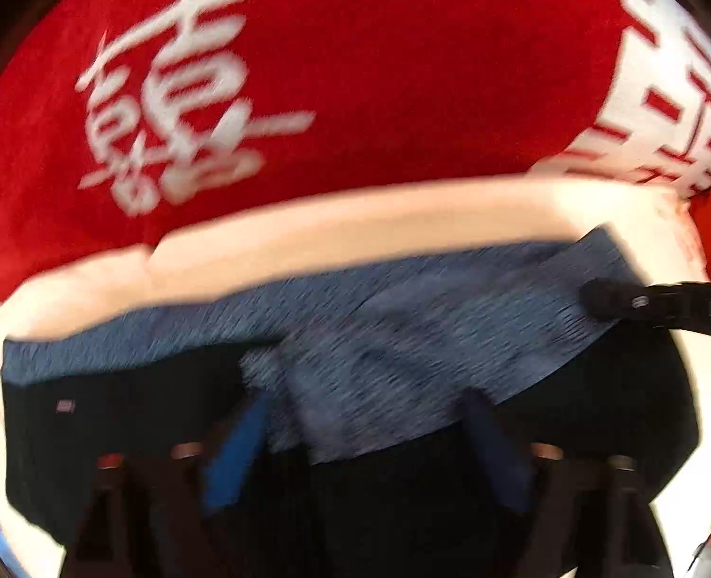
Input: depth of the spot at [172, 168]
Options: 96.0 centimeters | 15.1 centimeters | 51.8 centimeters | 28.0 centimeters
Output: 15.1 centimeters
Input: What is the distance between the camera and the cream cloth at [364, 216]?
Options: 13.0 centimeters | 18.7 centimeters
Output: 18.7 centimeters
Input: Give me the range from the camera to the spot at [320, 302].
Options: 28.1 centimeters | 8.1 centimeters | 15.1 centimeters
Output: 15.1 centimeters
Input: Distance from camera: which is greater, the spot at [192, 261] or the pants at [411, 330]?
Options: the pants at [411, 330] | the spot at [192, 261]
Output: the spot at [192, 261]
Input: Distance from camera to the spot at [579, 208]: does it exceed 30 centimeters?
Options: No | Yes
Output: No
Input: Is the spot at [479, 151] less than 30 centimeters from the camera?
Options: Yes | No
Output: Yes
